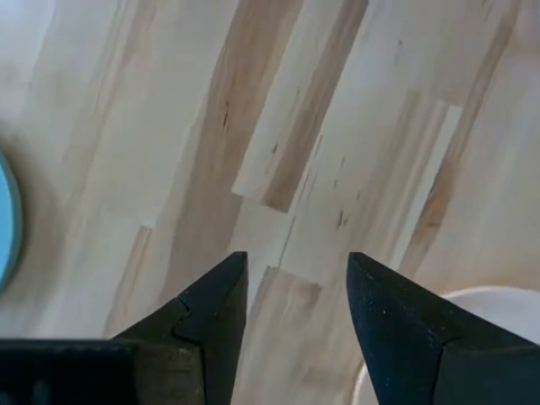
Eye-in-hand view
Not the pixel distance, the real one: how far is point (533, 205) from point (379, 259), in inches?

4.4

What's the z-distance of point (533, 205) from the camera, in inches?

9.9

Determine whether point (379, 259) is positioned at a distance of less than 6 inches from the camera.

no

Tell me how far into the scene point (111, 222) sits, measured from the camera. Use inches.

10.9

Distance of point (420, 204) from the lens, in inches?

10.1

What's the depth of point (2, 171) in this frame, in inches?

10.4

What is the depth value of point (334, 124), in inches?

10.3

